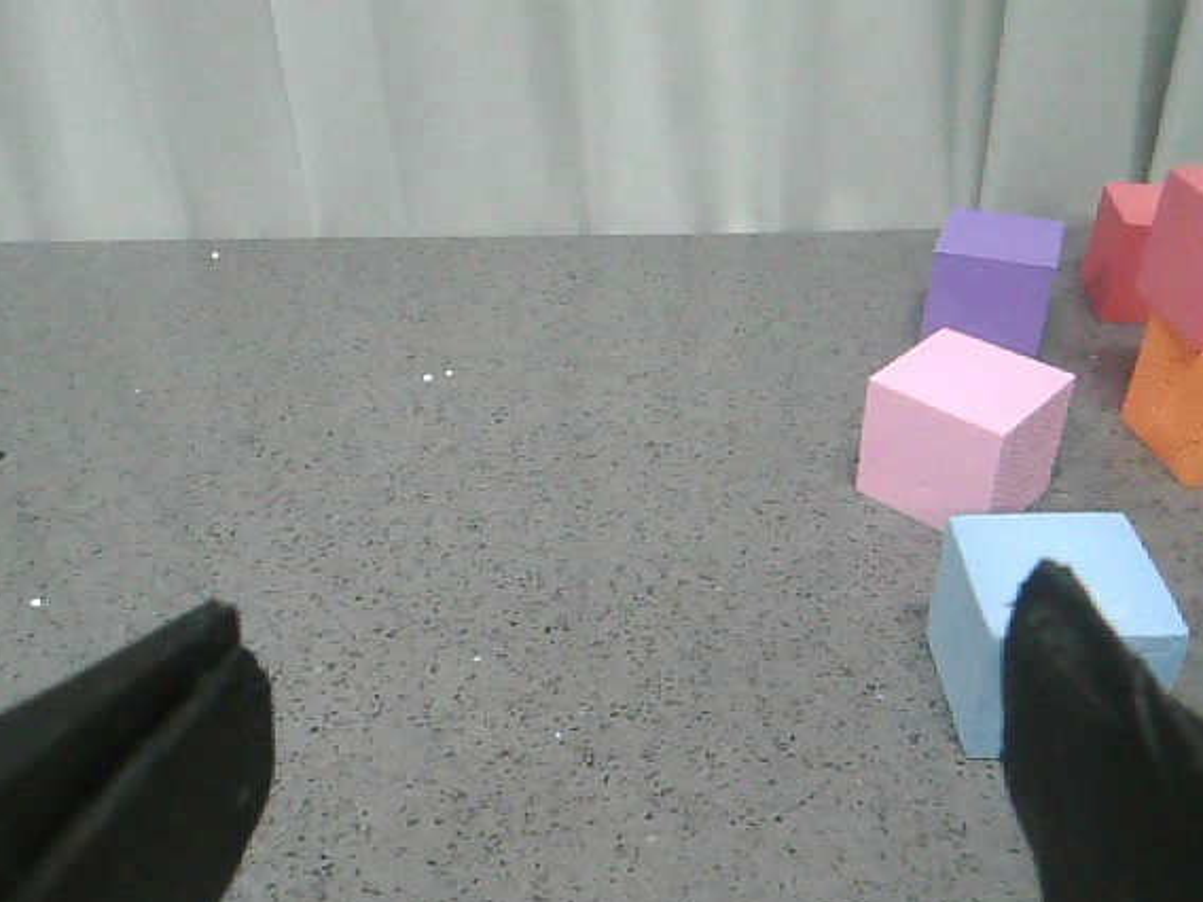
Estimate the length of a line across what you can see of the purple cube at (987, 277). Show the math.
Real size ≈ 5.9 cm
Edges: (932, 267), (1050, 289)
Size in the image = √((1050 - 932)² + (289 - 267)²) = 120 px
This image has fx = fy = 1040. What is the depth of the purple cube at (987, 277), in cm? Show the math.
Distance = focal length · real size / size in the image = 1040 · 5.9 / 120 = 51.1 cm
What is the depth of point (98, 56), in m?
0.644
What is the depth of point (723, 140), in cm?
67.5
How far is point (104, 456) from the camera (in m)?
0.499
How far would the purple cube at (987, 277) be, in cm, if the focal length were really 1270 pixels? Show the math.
Distance = focal length · real size / size in the image = 1270 · 5.9 / 120 = 62.4 cm
